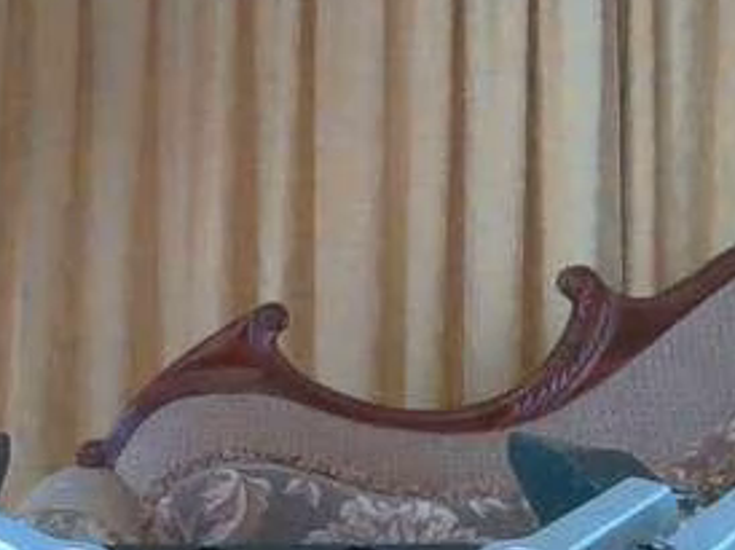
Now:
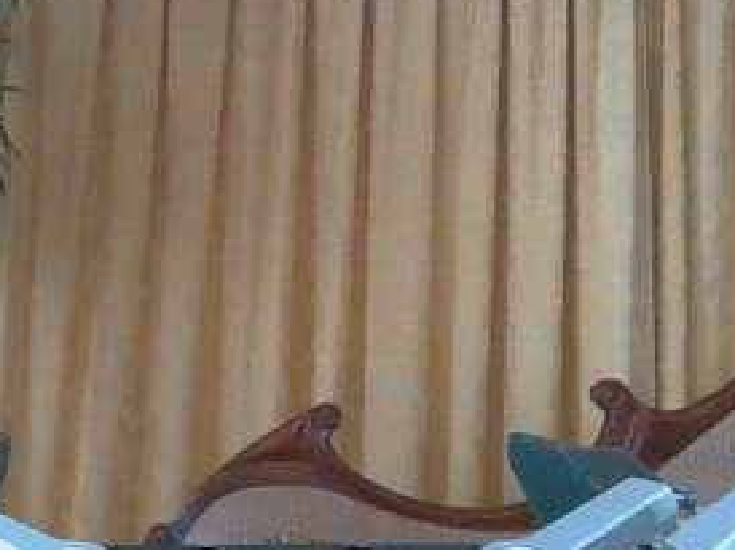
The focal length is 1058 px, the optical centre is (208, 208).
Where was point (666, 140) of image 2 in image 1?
[635, 6]
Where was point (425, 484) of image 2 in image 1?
[379, 382]
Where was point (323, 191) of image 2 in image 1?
[265, 72]
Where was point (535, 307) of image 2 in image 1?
[495, 191]
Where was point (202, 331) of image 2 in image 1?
[138, 229]
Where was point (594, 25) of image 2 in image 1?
out of view
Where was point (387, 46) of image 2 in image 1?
out of view
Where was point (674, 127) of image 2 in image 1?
out of view
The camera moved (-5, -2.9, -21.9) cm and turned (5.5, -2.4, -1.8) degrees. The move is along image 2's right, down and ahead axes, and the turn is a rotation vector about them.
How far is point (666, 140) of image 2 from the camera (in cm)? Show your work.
Match in image 1: (635, 6)
Lens distortion: small
With the camera's turn undone = (635, 6) rotated by (-5.5, 2.4, 1.8) degrees = (686, 121)
Parallax in x = 686 − 666 = 20 px
Pixels from centre = 686 − 208 = 478 px
Depth = (focal length × move right − pixels from centre × move ahead) / parallax = (1058 × (-5) − 478 × (-21.9)) / 20 = (-5290 − (-10468.2)) / 20 = 5178.2 / 20 = 258.9 cm
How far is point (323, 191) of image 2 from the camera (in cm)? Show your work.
Match in image 1: (265, 72)
Lens distortion: small
With the camera's turn undone = (265, 72) rotated by (-5.5, 2.4, 1.8) degrees = (312, 177)
Parallax in y = 177 − 191 = -14 px
Pixels from centre = 177 − 208 = -31 px
Depth = (focal length × move down − pixels from centre × move ahead) / parallax = (1058 × (-2.9) − (-31) × (-21.9)) / (-14) = (-3068.2 − 678.9) / (-14) = -3747.1 / (-14) = 267.6 cm
